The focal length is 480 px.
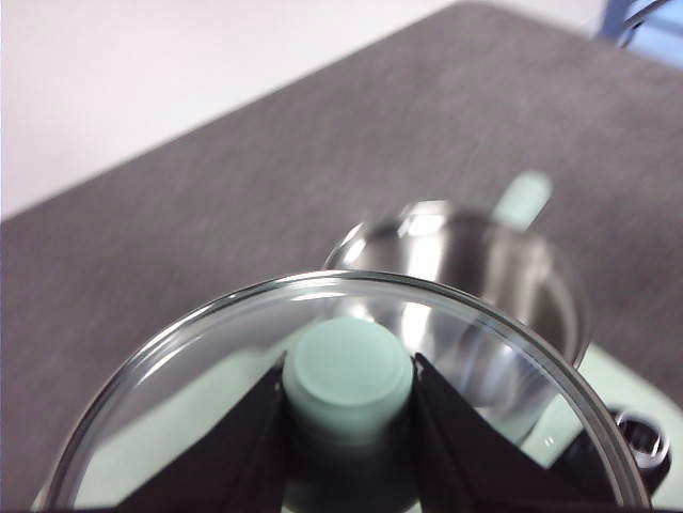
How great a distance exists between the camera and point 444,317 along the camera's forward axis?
0.526ft

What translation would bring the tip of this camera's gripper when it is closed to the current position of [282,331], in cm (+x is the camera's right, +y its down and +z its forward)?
(-2.4, -0.5, 3.9)

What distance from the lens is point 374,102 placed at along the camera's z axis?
2.247 ft

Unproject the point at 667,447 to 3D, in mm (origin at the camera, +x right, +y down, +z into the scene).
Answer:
(197, 118, 300)

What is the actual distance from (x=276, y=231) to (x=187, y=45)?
26.7 cm

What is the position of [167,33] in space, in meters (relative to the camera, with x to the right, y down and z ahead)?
(-0.213, -0.260, 0.569)

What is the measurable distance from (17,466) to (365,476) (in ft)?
1.28

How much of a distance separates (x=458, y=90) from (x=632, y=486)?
2.128 feet

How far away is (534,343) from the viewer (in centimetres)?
15.0

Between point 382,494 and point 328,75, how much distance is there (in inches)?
28.03

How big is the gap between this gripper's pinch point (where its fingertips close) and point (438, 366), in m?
0.05

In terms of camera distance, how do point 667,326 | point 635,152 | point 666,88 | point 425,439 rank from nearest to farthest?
point 425,439
point 667,326
point 635,152
point 666,88

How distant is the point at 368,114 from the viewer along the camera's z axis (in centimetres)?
66.5

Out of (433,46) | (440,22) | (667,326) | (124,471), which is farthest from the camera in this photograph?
(440,22)

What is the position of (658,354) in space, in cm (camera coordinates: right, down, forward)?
(26.5, 8.3, 41.7)

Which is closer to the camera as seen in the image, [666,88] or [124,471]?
[124,471]

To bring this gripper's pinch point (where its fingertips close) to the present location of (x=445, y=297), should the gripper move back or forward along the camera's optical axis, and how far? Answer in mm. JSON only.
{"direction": "forward", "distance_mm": 38}

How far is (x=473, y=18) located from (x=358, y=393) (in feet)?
2.95

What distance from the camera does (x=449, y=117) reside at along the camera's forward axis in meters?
0.66

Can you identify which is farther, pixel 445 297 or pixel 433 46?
pixel 433 46

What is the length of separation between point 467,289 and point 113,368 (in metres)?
0.31

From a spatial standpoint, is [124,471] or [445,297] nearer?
[124,471]

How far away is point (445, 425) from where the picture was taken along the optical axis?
0.09 metres

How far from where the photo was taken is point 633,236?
50.6cm

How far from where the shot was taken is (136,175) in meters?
0.59

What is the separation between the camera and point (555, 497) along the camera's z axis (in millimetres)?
68

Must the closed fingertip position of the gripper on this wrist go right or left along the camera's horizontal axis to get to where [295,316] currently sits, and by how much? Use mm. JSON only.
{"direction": "left", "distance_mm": 20}
